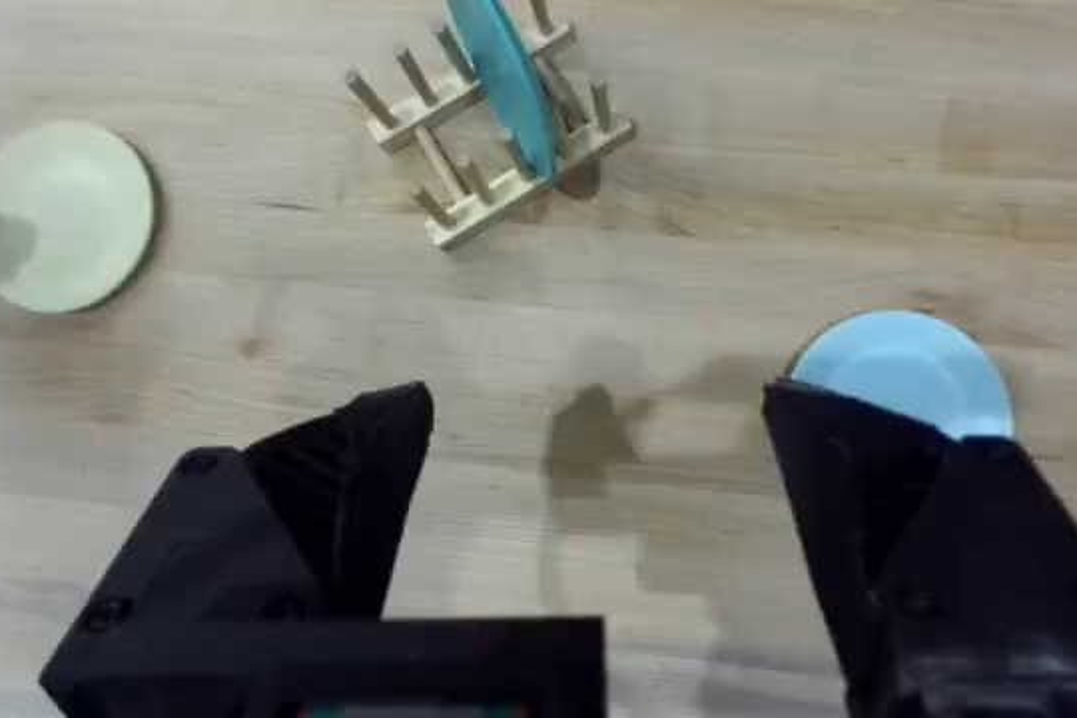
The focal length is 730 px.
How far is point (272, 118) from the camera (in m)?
0.431
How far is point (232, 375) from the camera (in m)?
0.416
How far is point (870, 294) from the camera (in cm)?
39.2
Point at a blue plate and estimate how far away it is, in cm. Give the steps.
Location: (894, 369)
Opposite edges: (821, 333), (1010, 402)
Apparent size = sqrt((1010 - 821)**2 + (402 - 333)**2) = 201 px
Actual size ~ 10.0 cm
Distance from the camera = focal length * actual size / apparent size = 730 * 10.0 / 201 = 36.3 cm
